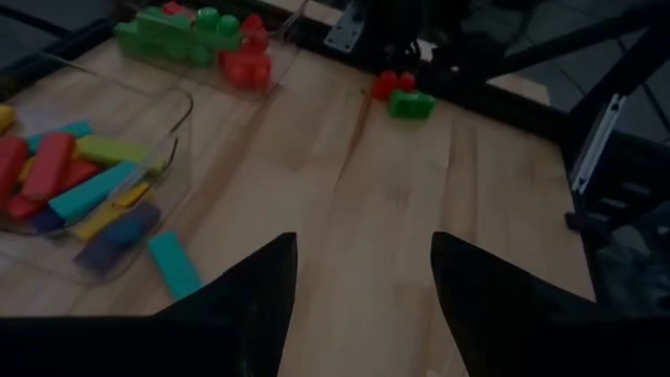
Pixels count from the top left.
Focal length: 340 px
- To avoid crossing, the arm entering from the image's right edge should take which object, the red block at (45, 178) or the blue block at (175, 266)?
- the blue block
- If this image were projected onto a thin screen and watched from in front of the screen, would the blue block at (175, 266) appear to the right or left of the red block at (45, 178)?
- right
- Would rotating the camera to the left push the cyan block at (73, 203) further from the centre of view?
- no
